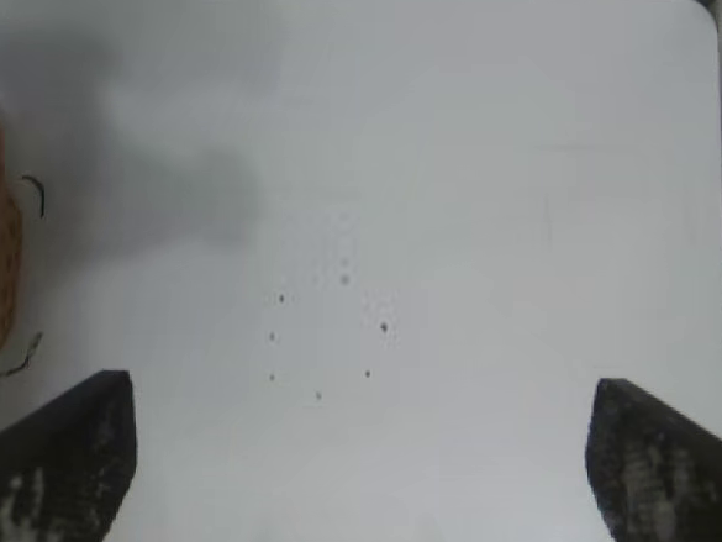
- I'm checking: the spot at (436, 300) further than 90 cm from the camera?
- Nope
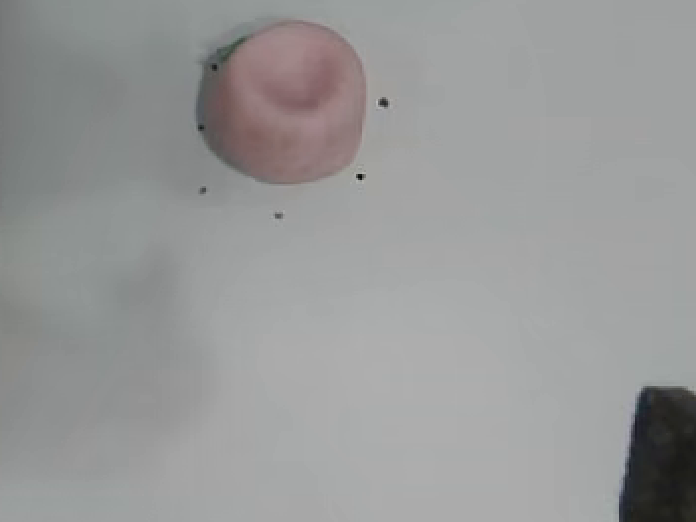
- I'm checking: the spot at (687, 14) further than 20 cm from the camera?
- Yep
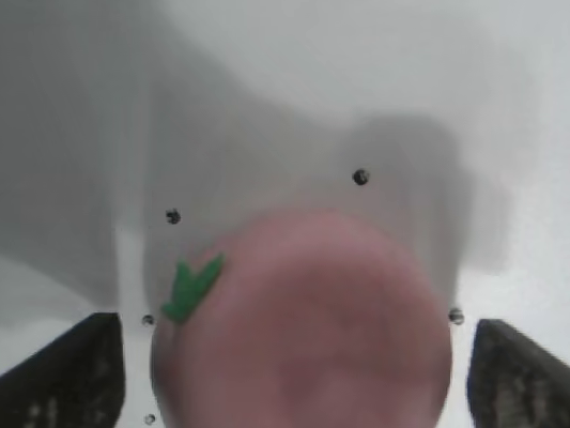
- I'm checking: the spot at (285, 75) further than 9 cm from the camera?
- Yep
